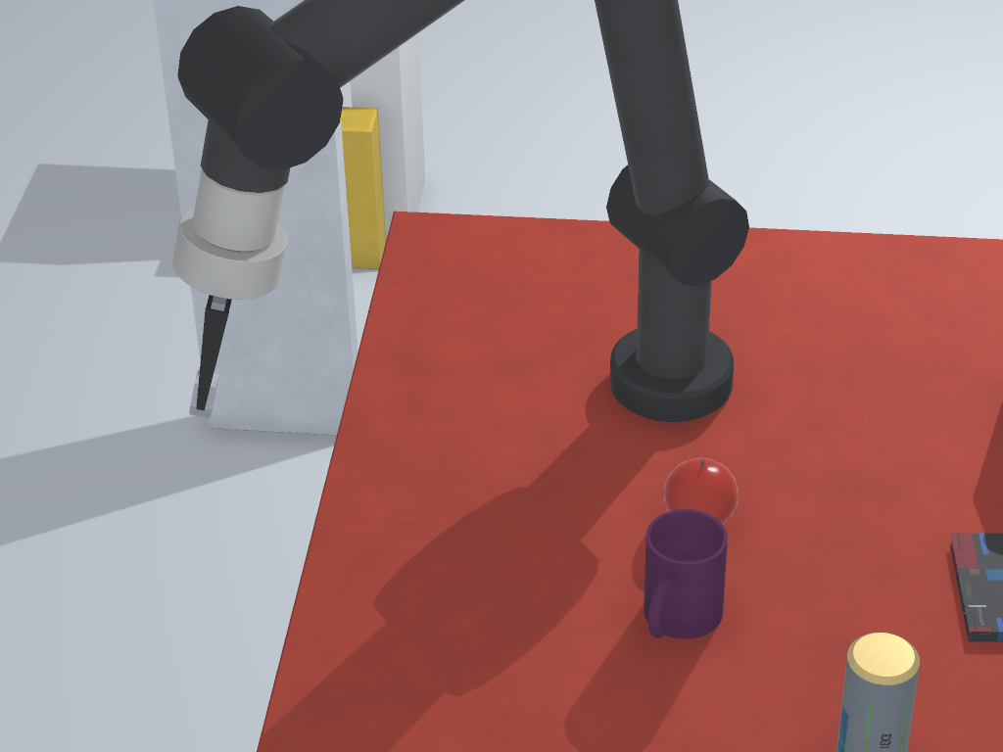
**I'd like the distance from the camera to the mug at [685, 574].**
1.81 meters

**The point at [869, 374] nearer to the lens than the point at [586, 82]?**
yes

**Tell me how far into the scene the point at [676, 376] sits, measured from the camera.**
2.07 meters

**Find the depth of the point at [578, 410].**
2.09 meters

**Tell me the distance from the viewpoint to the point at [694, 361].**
2.07 meters

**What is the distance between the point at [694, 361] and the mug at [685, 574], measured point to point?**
0.31 meters

